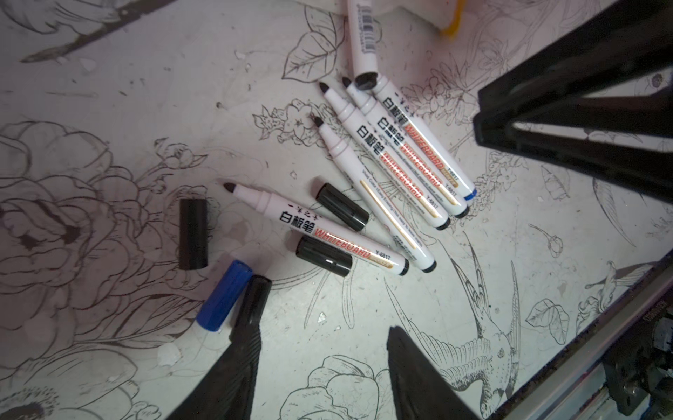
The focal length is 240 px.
Q1. Which way is the white pen located at (356, 124) from the gripper, left or right?
A1. Right

Q2. The black cap located at (330, 197) — how much sideways and how much up or down to line up, in mm?
A2. Right: 3 millimeters; up: 27 millimeters

Q3. Teleop check — nudging the hand 39 millimeters forward, would it still be short of the white pen located at (356, 124)? Reply YES or NO.
A3. YES

Q4. Homework: in the wrist camera image, how far above or below the gripper axis is the white pen located at (356, 124), in mm?
A4. Up: 64 millimeters

Q5. What is the depth gap between the gripper fingertips and the black cap located at (330, 197), along the approach direction only, in mm?
A5. ~69 millimeters

